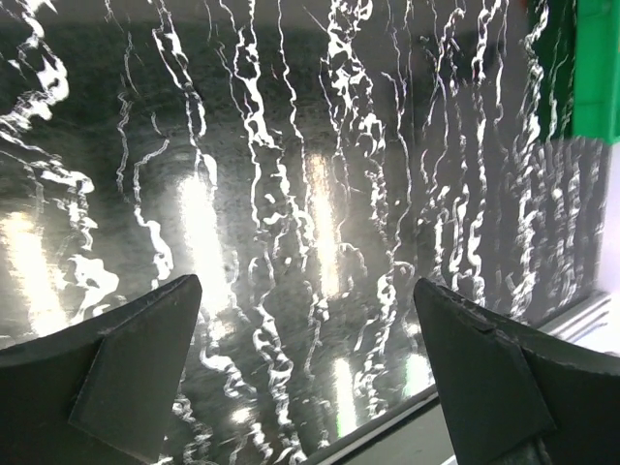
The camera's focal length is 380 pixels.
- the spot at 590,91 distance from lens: 57.8 centimeters.
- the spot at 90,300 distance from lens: 30.3 centimeters.
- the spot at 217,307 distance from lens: 36.1 centimeters.
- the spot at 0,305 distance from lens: 27.3 centimeters.
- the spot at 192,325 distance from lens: 13.8 centimeters.
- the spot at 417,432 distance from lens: 56.1 centimeters.
